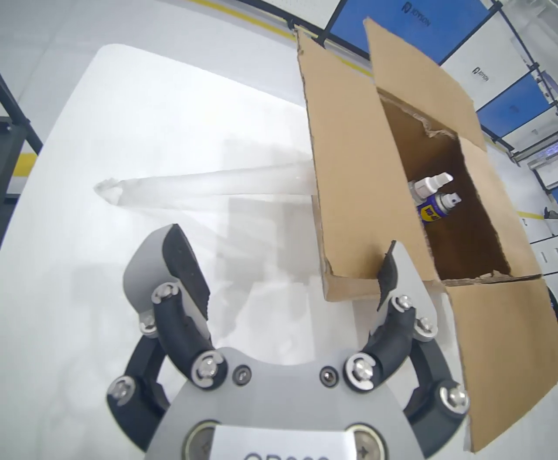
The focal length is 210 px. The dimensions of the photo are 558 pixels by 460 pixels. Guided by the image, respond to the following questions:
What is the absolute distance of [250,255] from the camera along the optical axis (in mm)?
273

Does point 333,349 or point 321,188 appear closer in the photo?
point 321,188

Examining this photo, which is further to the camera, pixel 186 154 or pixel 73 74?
pixel 73 74

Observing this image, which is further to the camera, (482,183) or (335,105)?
(482,183)

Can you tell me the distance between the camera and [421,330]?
7.7cm

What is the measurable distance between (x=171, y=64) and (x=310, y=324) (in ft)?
1.526

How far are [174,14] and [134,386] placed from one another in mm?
2053

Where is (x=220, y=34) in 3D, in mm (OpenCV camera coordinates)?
(-458, -1396, 1403)

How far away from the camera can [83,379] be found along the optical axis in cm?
16.6

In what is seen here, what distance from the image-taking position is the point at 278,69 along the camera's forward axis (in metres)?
1.537

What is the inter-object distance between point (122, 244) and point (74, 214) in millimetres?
57

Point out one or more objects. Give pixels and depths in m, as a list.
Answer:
- box [348, 174]: 0.150 m
- white spray bottle [428, 184]: 0.295 m

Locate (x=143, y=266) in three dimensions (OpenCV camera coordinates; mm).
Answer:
(-58, 15, 84)

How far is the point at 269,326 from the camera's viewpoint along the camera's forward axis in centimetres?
25.1

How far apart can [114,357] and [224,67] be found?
5.296ft

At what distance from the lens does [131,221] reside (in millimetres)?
228

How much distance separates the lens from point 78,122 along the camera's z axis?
23.8 centimetres

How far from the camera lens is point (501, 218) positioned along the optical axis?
0.959ft
